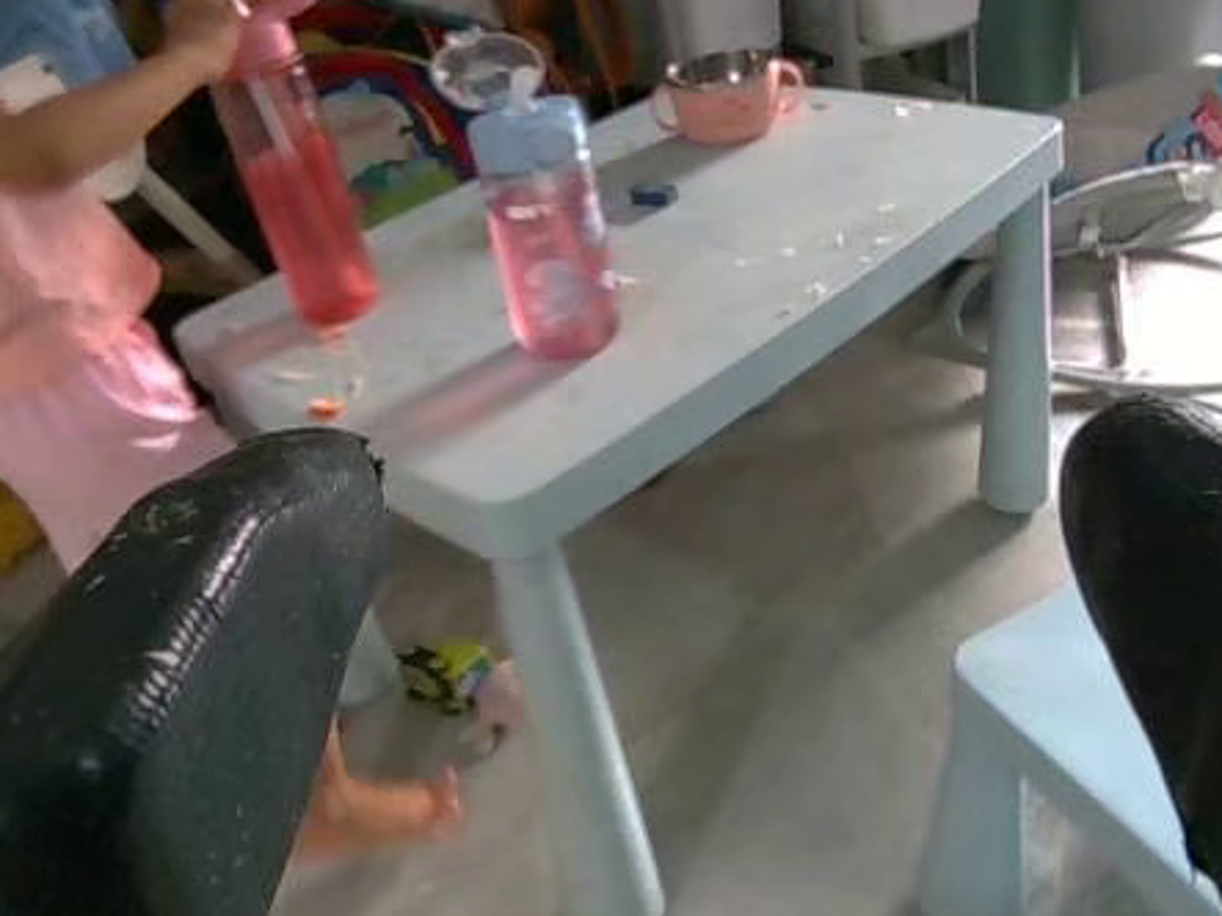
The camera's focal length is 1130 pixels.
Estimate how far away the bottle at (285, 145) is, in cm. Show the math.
Real size ≈ 26.2 cm
Opposite edges: (256, 1), (324, 331)
Apparent size = √((324 - 256)² + (331 - 1)²) = 337 px
Distance from the camera = focal length × real size / apparent size = 1130 × 26.2 / 337 = 87.9 cm
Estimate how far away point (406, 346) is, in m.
0.887
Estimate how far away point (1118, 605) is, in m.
0.094
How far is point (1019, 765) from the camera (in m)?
0.716
